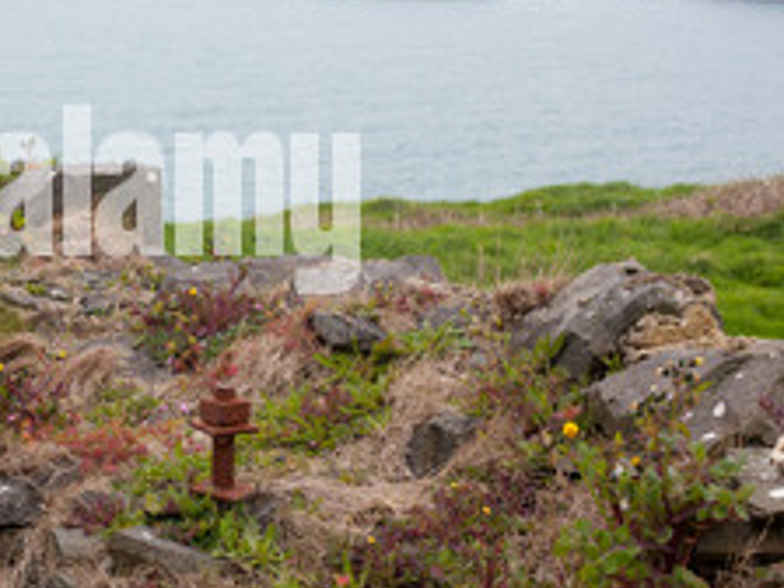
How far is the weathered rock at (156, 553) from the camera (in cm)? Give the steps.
Edges: (107, 537), (221, 569)
Real size ≈ 29.9 cm
Size in the image = √((221 − 107)² + (569 − 537)²) = 118 px
Focal length ≈ 1530 px
Depth = focal length × real size / size in the image = 1530 × 29.9 / 118 = 387.7 cm
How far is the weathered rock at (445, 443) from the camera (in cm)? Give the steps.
Edges: (413, 475), (473, 417)
Real size ≈ 24.7 cm
Size in the image = √((473 − 413)² + (475 − 417)²) = 83 px
Depth = focal length × real size / size in the image = 1530 × 24.7 / 83 = 455.3 cm
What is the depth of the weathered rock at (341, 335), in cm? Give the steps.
Edges: (308, 326), (385, 336)
Real size ≈ 27.3 cm
Size in the image = √((385 − 308)² + (336 − 326)²) = 78 px
Depth = focal length × real size / size in the image = 1530 × 27.3 / 78 = 535.5 cm
